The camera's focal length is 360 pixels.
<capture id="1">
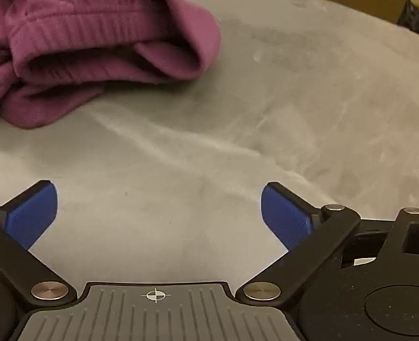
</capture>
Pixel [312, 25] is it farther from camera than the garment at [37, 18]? Yes
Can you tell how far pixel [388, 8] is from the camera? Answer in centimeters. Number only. 129.0
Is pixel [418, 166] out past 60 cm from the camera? No
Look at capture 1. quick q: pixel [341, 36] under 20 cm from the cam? No
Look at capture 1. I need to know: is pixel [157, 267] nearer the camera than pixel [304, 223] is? No
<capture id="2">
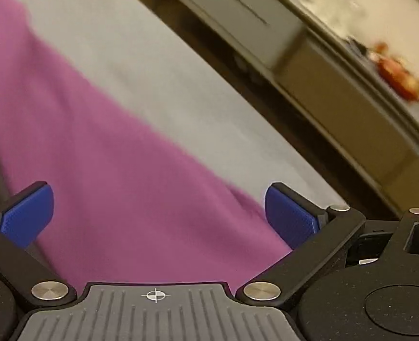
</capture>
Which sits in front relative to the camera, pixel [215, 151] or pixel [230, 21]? pixel [215, 151]
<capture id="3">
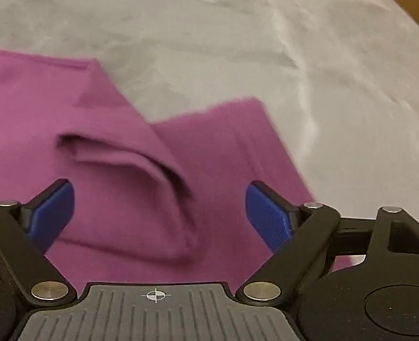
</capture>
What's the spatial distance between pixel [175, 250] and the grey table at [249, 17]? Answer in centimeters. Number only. 19.9
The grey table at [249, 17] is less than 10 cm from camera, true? No
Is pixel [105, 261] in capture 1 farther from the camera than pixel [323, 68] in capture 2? No
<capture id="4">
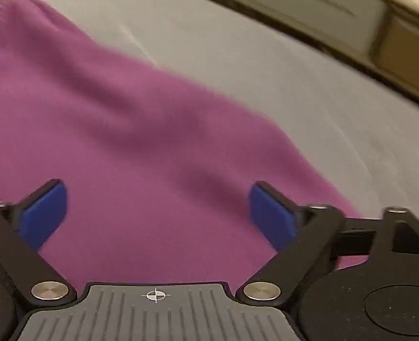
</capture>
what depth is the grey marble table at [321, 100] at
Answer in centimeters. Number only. 40.0
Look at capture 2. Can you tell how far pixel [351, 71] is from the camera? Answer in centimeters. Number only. 111.8
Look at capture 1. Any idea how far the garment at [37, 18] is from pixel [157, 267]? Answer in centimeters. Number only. 14.3
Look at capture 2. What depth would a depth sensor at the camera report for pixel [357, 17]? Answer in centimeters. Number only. 112.4
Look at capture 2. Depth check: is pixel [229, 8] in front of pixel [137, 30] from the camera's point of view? No
